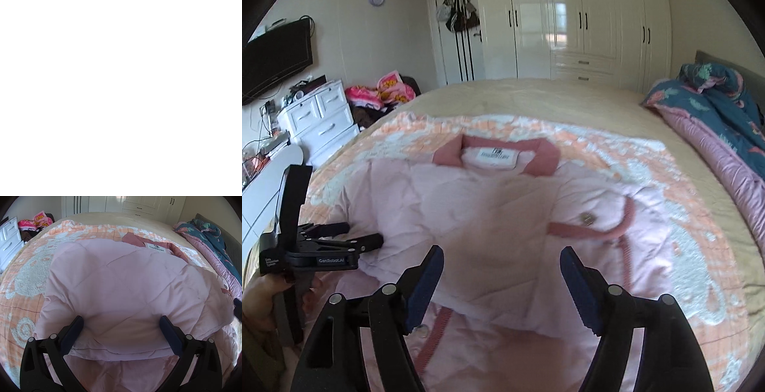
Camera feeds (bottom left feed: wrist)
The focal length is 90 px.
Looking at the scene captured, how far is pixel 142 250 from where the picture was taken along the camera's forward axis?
133 millimetres

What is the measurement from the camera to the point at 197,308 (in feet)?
0.308

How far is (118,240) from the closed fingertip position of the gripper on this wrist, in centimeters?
28.3

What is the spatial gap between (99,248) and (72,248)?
1.86 inches

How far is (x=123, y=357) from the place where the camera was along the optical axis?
0.279 ft

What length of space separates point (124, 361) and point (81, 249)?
0.165m

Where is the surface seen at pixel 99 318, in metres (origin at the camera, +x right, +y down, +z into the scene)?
(-0.023, 0.029, 0.097)

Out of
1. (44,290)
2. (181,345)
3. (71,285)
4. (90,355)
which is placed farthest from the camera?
(44,290)

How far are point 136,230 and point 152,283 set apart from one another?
16.08 inches

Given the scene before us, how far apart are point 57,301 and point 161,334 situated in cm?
13.4

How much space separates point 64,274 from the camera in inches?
4.13

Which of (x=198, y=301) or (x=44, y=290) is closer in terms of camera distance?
(x=198, y=301)

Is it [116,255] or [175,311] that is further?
[116,255]

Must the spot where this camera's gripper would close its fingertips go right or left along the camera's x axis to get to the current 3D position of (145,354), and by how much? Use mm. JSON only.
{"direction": "right", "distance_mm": 29}

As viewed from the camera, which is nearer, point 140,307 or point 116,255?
point 140,307

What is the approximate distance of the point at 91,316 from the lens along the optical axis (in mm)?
97

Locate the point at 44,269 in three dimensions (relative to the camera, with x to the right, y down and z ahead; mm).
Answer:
(-201, -59, 177)

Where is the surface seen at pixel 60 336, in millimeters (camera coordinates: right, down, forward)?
(-52, 39, 60)

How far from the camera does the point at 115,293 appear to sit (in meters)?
0.105

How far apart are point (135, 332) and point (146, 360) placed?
4.3cm

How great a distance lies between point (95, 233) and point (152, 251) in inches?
11.88

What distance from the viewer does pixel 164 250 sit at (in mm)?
269

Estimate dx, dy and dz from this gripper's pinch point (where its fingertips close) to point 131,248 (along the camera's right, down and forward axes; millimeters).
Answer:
(16, -103, 3)

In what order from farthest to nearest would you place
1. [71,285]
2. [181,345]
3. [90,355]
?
[71,285] > [90,355] > [181,345]

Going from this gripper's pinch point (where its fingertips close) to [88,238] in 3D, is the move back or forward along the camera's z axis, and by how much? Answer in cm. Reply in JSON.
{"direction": "forward", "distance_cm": 16.5}

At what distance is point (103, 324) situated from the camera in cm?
9.5

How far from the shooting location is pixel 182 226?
0.738 m
